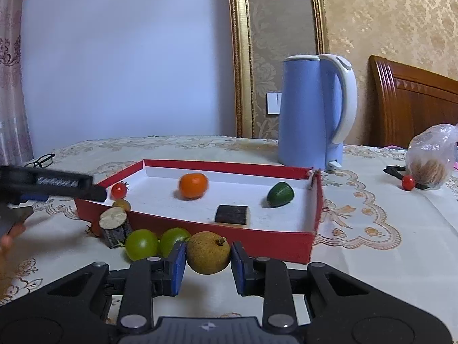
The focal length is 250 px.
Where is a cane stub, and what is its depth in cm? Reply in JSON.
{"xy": [115, 224], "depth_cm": 26.1}
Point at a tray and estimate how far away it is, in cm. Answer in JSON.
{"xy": [271, 242], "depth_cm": 22.5}
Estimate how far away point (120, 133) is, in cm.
118.2
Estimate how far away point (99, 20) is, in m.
0.972
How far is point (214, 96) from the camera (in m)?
1.077
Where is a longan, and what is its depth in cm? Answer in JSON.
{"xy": [208, 252], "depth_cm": 13.1}
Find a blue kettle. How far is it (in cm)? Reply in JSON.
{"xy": [315, 114], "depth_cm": 43.8}
